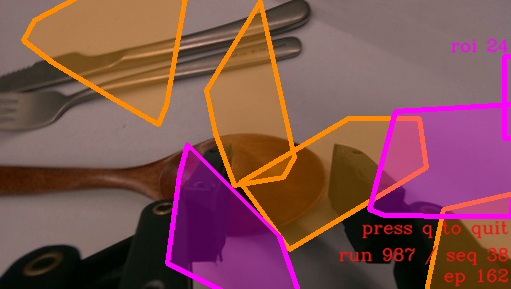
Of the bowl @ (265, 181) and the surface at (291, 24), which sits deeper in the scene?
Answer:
surface at (291, 24)
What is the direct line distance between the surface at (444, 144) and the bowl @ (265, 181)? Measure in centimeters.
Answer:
7.9
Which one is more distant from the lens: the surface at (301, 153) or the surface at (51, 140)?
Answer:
surface at (51, 140)
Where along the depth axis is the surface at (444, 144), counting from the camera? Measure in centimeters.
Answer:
10.9
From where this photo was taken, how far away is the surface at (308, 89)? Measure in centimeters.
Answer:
12.8
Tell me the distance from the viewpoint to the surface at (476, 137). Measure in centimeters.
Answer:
10.9
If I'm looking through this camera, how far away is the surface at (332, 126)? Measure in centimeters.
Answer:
11.9
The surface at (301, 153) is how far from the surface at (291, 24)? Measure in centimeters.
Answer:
8.5
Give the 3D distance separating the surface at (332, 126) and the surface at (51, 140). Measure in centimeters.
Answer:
13.9
